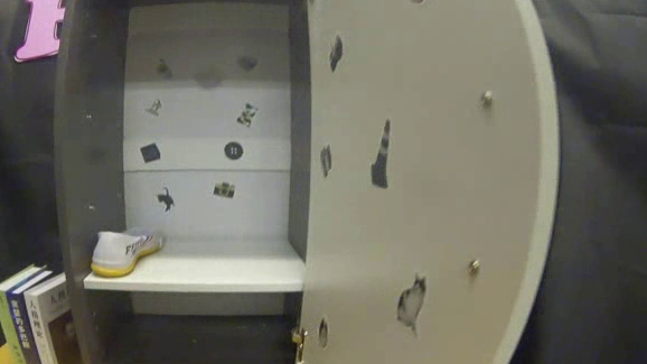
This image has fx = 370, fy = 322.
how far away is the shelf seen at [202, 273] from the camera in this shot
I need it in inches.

Approx. 19.9 in

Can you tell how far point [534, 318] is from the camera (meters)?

Approx. 0.848 m

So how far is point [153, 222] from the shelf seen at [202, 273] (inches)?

Approx. 11.0 in

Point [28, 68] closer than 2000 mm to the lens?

Yes

